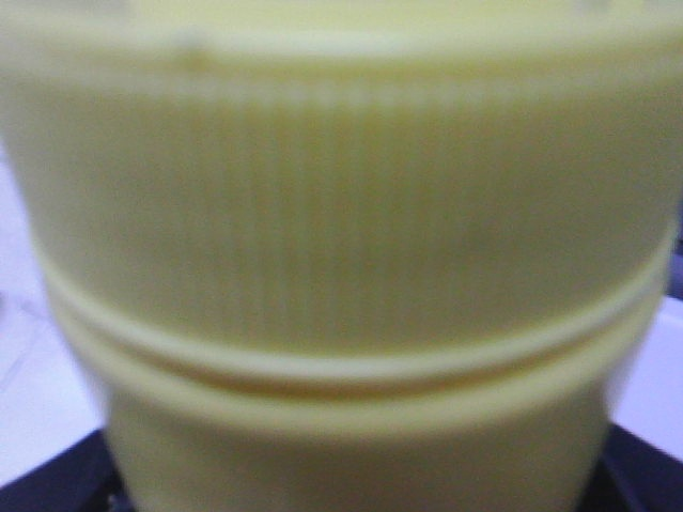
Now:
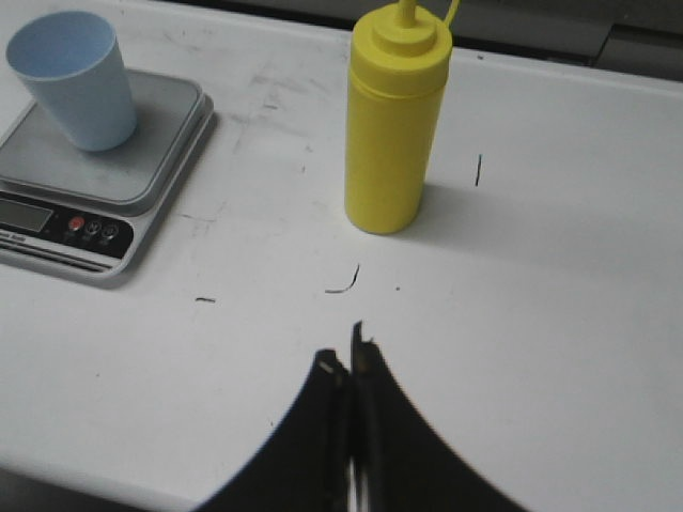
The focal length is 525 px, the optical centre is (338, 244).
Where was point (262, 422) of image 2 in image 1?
out of view
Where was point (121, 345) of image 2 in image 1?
out of view
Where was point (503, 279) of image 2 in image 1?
out of view
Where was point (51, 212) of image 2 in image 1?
out of view
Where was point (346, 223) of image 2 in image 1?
out of view
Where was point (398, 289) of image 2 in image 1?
out of view
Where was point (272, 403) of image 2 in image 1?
out of view
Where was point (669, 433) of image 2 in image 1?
out of view
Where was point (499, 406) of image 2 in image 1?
out of view
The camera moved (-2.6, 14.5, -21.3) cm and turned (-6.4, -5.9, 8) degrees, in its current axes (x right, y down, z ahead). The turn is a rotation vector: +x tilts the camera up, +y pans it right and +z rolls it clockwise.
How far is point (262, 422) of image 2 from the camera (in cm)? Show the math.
Same point in image 1: out of view, so can't triangulate
Estimated depth ≈ 34.7 cm
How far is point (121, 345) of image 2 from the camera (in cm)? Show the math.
Same point in image 1: out of view, so can't triangulate
Estimated depth ≈ 37.5 cm
